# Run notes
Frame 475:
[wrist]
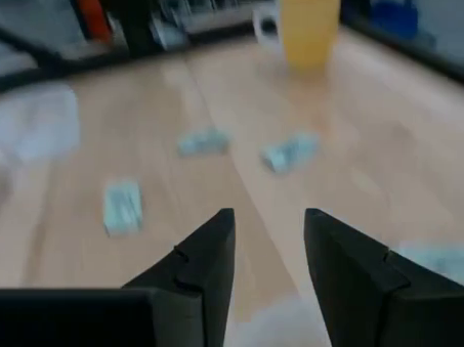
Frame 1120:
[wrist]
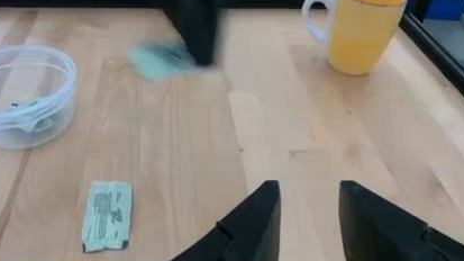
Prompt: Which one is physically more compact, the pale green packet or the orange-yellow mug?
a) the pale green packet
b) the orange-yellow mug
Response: a) the pale green packet

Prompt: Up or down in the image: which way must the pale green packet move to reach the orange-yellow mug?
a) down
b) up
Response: b) up

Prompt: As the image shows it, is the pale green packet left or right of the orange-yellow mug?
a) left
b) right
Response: a) left

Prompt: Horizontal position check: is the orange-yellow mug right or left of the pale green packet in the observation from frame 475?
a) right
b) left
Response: a) right

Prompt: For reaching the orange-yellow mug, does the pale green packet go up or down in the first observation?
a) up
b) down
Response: a) up

